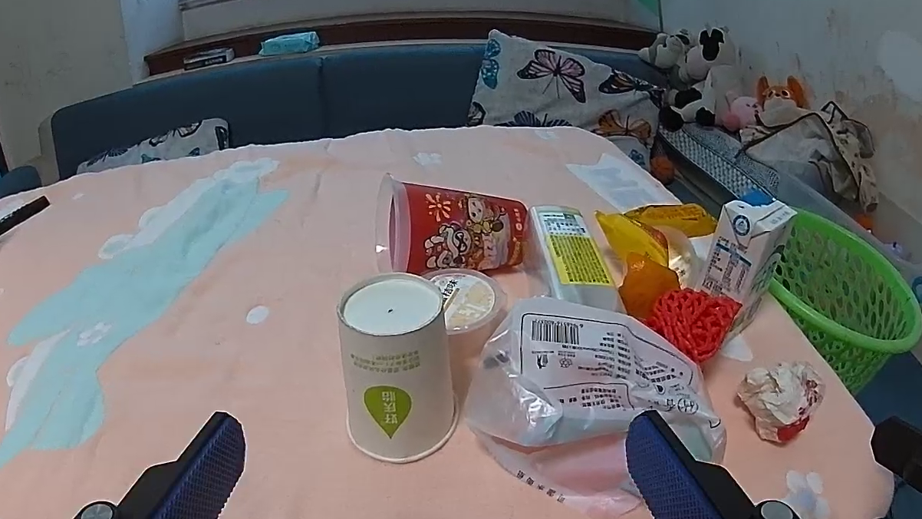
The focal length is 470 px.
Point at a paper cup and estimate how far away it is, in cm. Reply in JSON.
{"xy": [392, 324], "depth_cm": 22.0}
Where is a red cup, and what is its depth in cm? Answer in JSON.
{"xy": [430, 227], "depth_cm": 33.9}
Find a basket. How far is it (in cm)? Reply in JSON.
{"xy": [835, 269], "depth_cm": 45.8}
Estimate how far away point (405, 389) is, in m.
0.226
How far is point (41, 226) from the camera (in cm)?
51.7
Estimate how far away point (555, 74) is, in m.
1.253
